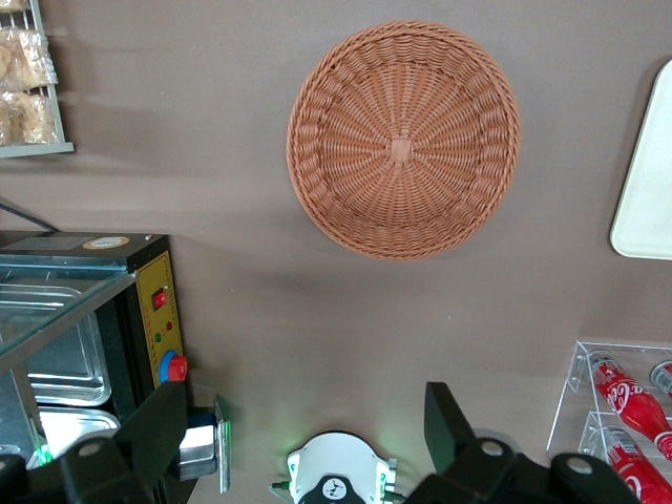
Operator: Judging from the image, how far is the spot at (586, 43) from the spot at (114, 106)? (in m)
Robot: Roughly 0.637 m.
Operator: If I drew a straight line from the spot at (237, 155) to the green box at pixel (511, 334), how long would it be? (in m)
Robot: Not in frame.
